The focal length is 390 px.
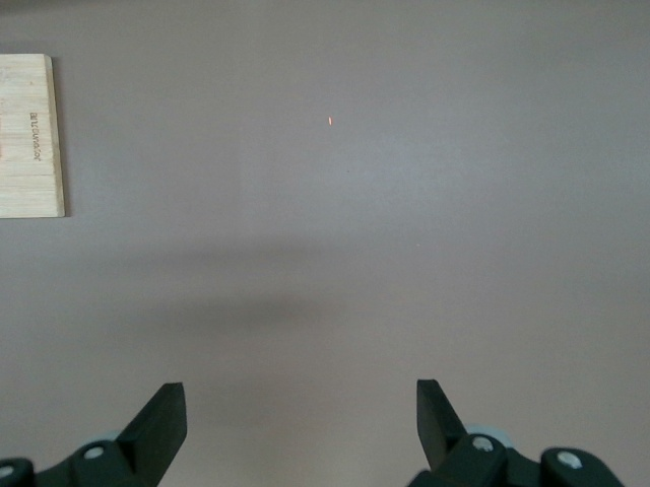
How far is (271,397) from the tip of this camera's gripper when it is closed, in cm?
52.0

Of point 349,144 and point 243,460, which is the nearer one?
point 349,144

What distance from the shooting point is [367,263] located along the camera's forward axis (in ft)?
2.026

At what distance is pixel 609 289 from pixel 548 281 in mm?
99

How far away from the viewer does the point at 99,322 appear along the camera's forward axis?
2.067ft

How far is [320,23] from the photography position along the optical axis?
0.581 m

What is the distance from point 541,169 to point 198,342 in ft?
1.981

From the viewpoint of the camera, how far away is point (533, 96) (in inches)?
23.21

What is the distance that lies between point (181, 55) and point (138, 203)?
0.769 feet

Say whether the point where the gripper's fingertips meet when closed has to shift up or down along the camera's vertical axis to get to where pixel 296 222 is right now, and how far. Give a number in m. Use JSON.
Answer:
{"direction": "up", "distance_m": 0.095}

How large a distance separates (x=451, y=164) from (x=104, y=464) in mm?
587

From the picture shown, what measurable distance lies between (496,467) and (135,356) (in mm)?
658

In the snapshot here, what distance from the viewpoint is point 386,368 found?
635 mm

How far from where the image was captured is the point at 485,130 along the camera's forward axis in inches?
23.44

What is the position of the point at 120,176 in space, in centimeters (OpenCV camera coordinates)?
(-32.1, -10.7, 60.5)

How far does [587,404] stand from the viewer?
0.638 m

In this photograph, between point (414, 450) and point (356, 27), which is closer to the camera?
point (356, 27)

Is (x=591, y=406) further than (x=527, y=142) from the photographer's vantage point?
Yes

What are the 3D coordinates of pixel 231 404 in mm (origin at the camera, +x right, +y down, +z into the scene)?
(-158, 262, 643)

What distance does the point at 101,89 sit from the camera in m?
0.592

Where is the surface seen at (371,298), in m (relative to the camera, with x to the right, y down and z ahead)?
(0.069, 0.085, 0.623)

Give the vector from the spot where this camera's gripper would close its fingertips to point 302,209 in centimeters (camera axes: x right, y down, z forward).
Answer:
(-2.8, -11.5, 44.6)

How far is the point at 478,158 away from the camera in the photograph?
600 mm

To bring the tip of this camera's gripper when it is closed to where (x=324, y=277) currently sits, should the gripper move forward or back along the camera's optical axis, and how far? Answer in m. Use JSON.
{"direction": "forward", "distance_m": 0.456}

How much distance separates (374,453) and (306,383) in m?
0.166
